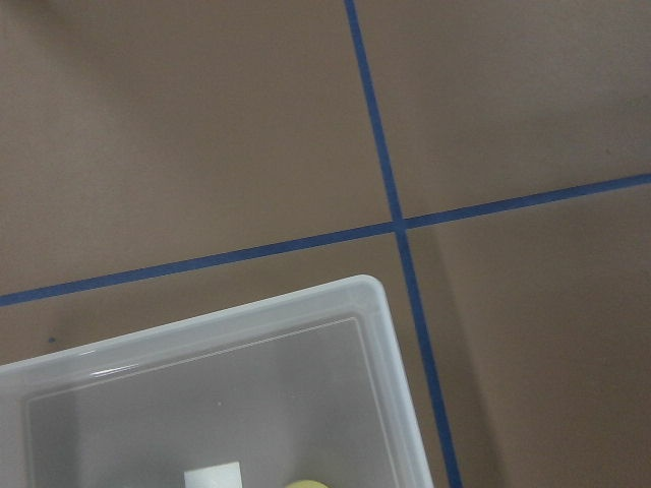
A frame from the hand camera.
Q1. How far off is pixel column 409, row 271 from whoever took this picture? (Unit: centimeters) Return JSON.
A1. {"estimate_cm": 41.6}

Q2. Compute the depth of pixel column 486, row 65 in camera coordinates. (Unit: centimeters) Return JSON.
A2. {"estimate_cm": 46.4}

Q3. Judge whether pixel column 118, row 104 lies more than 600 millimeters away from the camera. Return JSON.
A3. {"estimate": false}

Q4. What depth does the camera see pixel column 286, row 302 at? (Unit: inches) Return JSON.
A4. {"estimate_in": 12.5}

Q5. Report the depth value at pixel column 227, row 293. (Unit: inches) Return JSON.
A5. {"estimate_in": 16.4}

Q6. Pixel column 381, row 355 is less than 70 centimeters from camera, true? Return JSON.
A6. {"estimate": true}

